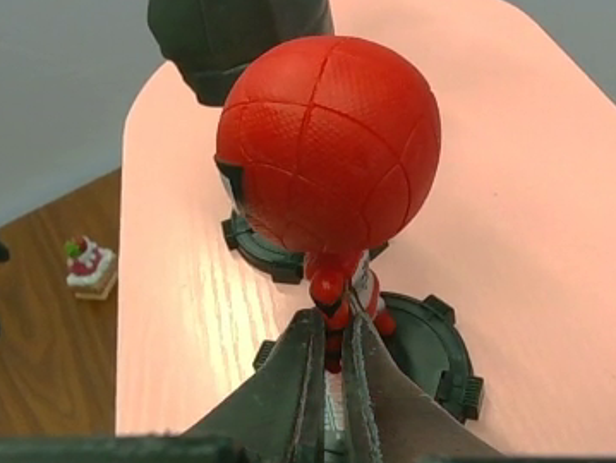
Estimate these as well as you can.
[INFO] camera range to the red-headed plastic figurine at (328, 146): 4.2 in
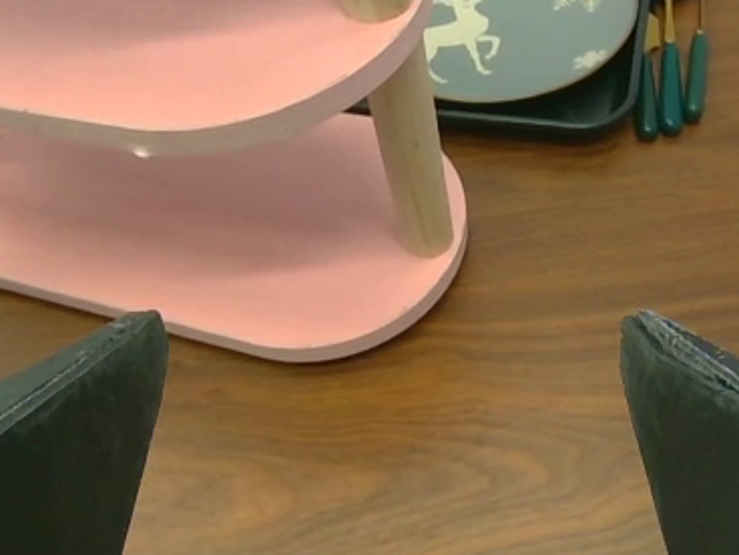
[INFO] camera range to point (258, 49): 12.4 in
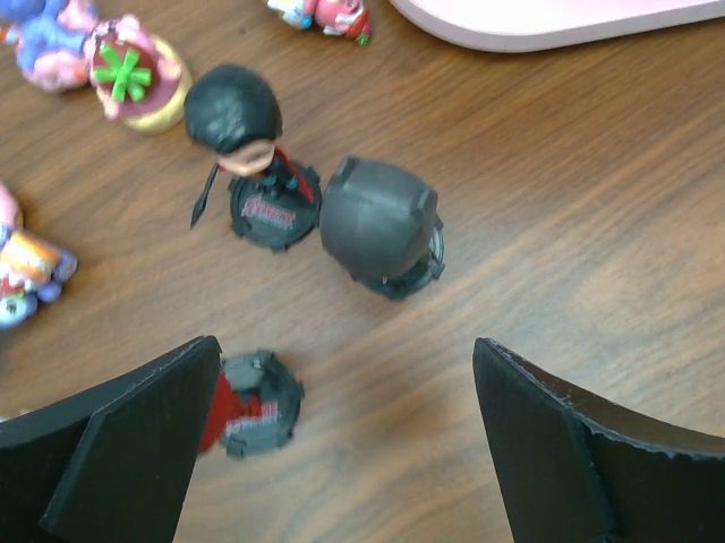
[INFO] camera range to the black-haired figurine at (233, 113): 6.8 in
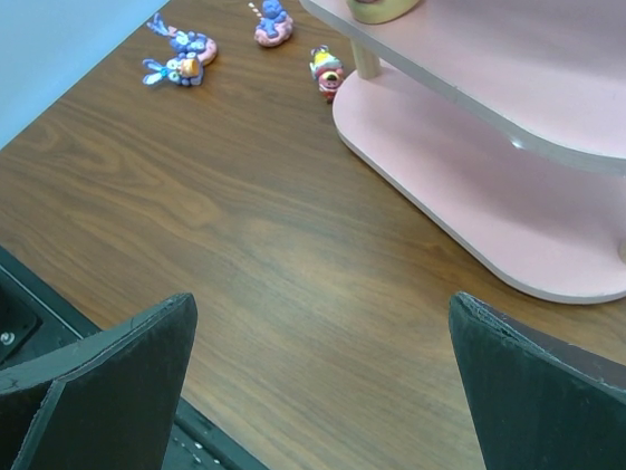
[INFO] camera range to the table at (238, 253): 19.3 in
